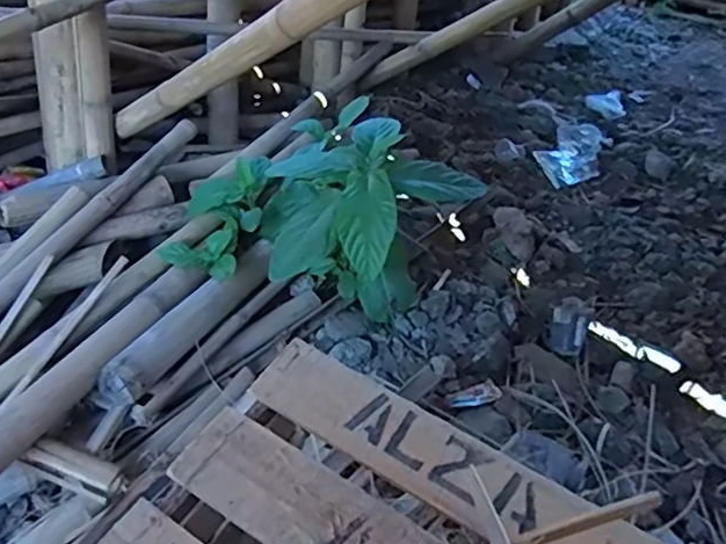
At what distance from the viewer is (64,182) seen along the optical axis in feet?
4.42

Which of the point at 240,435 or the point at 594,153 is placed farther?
the point at 594,153

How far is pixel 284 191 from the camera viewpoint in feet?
4.61

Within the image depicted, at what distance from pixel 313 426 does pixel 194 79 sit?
0.74 m

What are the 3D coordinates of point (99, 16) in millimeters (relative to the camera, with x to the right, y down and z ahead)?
(-537, -518, 1230)

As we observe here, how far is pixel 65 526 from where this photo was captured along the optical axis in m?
0.93

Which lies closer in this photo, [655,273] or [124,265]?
[124,265]

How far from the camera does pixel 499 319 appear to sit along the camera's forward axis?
4.821 ft

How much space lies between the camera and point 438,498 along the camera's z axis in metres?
0.65

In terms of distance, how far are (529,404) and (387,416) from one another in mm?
668

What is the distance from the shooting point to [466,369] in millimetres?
1360

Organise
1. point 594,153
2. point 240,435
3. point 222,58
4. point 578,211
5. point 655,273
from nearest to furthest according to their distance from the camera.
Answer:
point 240,435
point 222,58
point 655,273
point 578,211
point 594,153

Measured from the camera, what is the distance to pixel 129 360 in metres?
1.02

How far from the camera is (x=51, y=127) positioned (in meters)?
1.40

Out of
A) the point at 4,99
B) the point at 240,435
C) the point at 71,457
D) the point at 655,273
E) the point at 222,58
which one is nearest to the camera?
the point at 240,435

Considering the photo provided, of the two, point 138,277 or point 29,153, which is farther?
point 29,153

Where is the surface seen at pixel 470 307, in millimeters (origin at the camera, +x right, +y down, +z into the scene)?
(239, 77, 1496)

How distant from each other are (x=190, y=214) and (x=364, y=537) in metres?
0.92

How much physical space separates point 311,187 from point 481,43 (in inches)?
66.06

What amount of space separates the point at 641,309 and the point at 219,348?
38.23 inches

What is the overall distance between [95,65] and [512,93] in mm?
1588

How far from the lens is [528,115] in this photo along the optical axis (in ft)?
7.29

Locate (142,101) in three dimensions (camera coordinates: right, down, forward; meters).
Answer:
(-0.467, -0.359, 1.299)
